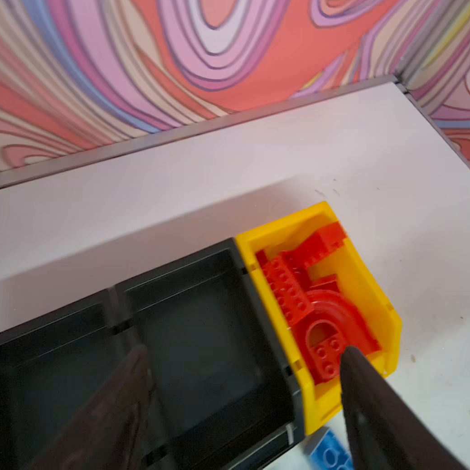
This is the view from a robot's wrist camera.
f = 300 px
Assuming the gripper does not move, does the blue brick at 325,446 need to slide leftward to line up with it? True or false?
True.
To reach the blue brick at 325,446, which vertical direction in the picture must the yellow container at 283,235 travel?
down
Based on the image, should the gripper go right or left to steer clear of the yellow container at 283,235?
left
